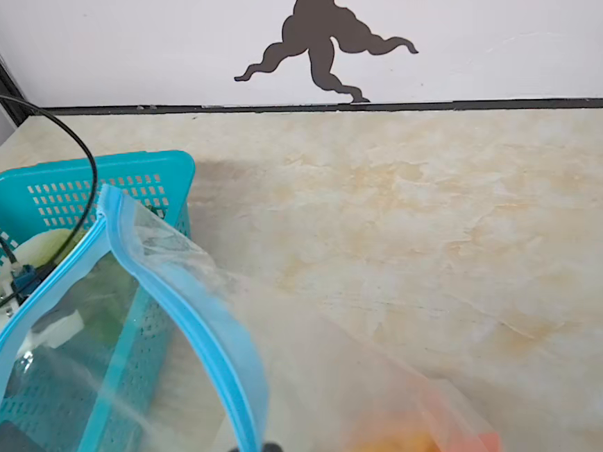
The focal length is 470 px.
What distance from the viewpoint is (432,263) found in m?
0.436

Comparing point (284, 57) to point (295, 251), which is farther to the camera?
point (284, 57)

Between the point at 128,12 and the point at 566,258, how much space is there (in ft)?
1.995

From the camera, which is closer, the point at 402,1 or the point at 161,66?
the point at 402,1

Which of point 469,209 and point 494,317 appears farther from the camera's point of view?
point 469,209

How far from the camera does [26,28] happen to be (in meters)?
0.701

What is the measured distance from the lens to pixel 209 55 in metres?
0.657

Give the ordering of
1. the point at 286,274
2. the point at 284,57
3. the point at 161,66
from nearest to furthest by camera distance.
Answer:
1. the point at 286,274
2. the point at 284,57
3. the point at 161,66

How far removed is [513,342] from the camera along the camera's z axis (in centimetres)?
37.9

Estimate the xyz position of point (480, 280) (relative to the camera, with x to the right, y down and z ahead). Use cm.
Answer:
(14.9, 4.2, 41.8)

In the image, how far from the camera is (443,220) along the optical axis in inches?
18.33

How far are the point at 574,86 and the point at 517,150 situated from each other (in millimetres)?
126

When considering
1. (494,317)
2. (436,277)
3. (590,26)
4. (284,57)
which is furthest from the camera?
(284,57)

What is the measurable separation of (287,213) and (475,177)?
0.195 meters

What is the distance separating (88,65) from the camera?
0.720 meters

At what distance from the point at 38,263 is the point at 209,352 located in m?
0.490

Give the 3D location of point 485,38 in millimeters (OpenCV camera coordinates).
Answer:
(207, -203, 552)

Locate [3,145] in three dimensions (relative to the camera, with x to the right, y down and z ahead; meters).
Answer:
(-0.510, -0.129, 0.741)

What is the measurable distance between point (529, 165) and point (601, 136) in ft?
0.252

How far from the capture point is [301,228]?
0.494 metres

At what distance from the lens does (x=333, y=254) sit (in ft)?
1.523

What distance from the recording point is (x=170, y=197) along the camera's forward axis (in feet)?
1.458

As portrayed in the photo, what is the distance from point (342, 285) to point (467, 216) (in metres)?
0.136
